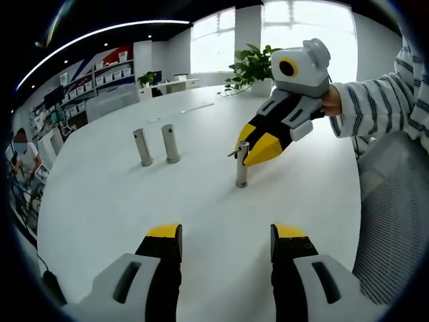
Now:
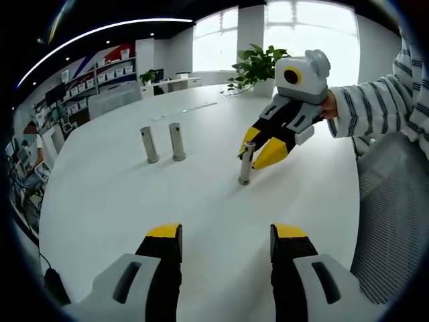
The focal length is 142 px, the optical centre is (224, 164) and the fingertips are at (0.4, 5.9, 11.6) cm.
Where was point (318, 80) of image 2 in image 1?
[317, 70]
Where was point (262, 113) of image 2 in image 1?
[259, 109]
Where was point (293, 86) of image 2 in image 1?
[289, 78]
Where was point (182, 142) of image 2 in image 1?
[176, 144]
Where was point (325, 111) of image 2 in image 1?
[326, 107]
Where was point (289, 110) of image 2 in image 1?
[287, 105]
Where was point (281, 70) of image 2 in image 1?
[276, 62]
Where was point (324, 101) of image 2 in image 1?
[324, 95]
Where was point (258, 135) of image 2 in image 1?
[253, 132]
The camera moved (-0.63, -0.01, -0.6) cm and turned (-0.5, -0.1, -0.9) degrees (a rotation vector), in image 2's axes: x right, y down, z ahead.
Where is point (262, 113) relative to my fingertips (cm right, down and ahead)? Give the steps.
Same point in image 1: (259, 109)
Lens distortion: small
Without the rotation = (259, 109) rotated by (0.5, 0.1, 0.9) degrees = (260, 108)
Disparity in y = 108 - 113 = -5 px, too small to triangulate
Estimated depth: about 20.3 cm
Right of the camera: about 5.9 cm
Down from the camera: about -7.7 cm
Offset = (right, down, depth) - fingertips = (5.9, -7.7, 20.3) - (0.4, 5.9, 11.6) = (5.5, -13.6, 8.7) cm
Would closing now pinch that exact spot? no
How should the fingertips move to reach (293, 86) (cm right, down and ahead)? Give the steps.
Same point in image 1: (289, 78)
Lens distortion: too large to triangulate
Estimated depth: about 16.0 cm
Right of the camera: about 9.7 cm
Down from the camera: about -10.9 cm
Offset = (right, down, depth) - fingertips = (9.7, -10.9, 16.0) - (0.4, 5.9, 11.6) = (9.3, -16.8, 4.4) cm
Would closing now pinch that exact spot? no
